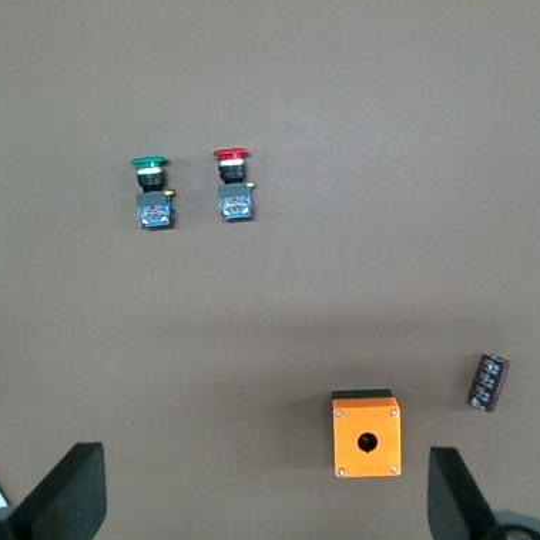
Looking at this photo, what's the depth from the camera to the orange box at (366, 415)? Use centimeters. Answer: roughly 59.4 cm
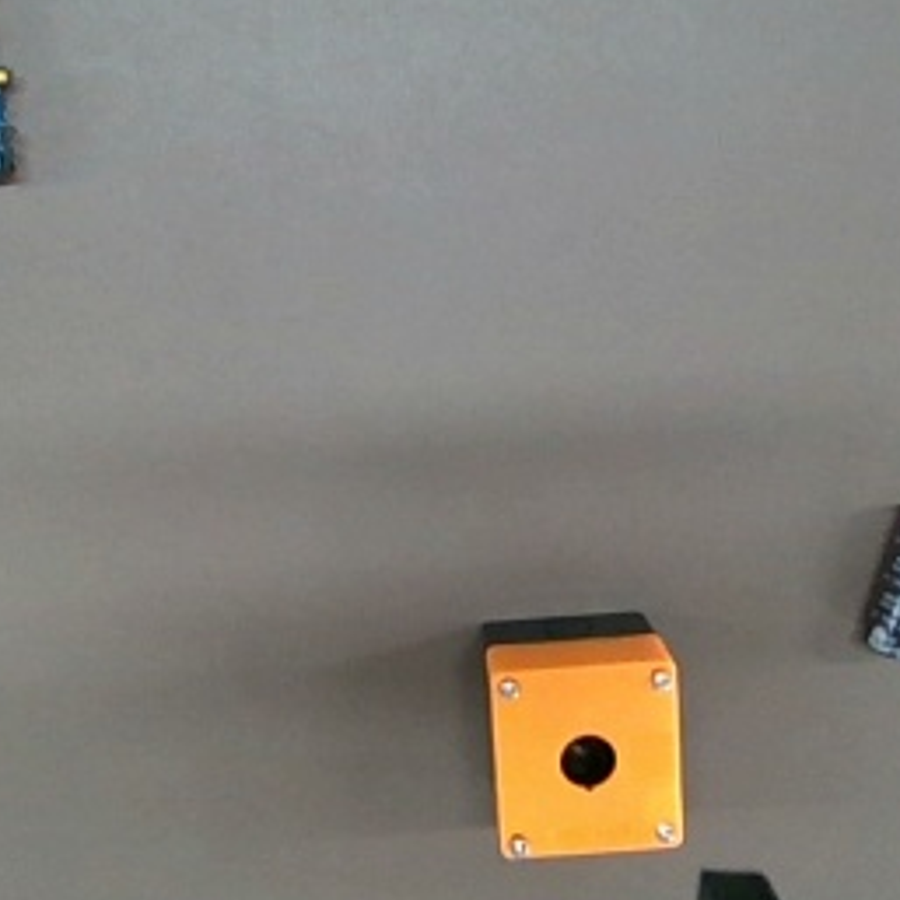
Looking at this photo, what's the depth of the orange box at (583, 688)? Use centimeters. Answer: roughly 52.1 cm
